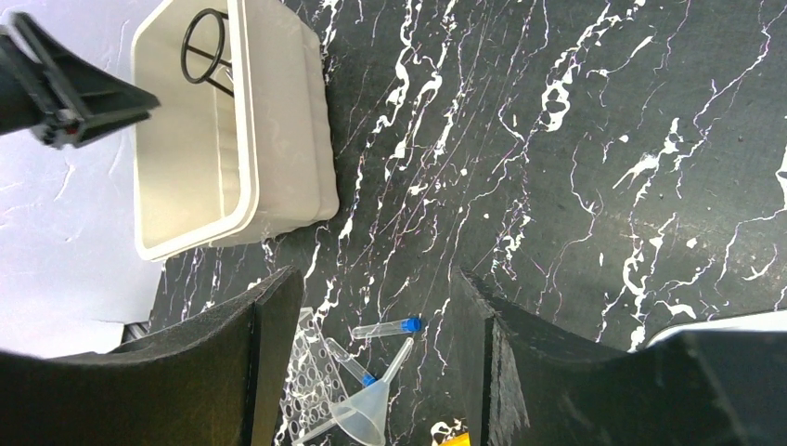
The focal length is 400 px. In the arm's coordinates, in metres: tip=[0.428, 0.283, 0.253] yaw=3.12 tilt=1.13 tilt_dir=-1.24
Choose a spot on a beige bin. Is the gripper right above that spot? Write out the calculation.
Beige bin: at (278, 139)
Going straight down, the gripper lands at: (546, 278)
Error right in the picture ≈ -0.211 m
Error up in the picture ≈ 0.134 m
Picture right, in the arm's axes = (cos(yaw), sin(yaw)) = (cos(3.12), sin(3.12)) = (-1.000, 0.022)
Picture up, in the arm's axes = (-sin(yaw), cos(yaw)) = (-0.022, -1.000)
Move = error right · picture right + error up · picture up = -0.211 · (-1.000, 0.022) + 0.134 · (-0.022, -1.000) = (0.208, -0.139) m
Target = tip + move = (0.428, 0.283) + (0.208, -0.139) = (0.636, 0.144) m
Length of the move = √(0.208² + (-0.139)²) = 0.250 m
Lined up (within 0.02 m)? 0.250 ≥ 0.02, so no
